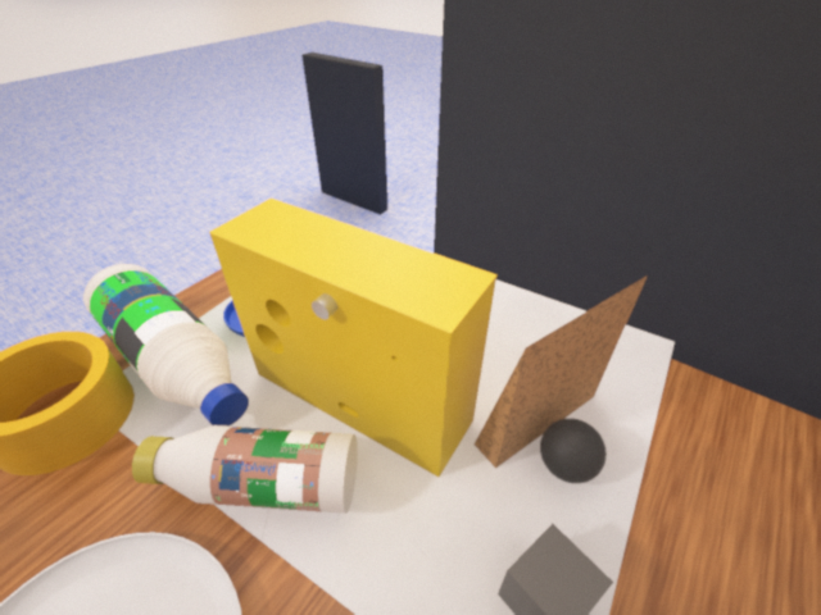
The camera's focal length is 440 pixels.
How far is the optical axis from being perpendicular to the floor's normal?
41 degrees.

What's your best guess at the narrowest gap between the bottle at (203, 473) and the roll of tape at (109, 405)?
5 centimetres.

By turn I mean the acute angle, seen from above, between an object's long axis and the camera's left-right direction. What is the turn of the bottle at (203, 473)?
4 degrees.

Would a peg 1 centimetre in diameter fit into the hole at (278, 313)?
Yes.

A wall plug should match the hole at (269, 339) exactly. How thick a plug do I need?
3 centimetres.

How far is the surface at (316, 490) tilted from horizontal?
55 degrees.

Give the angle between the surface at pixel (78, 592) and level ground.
0 degrees.

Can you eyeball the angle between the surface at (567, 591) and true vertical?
90 degrees.

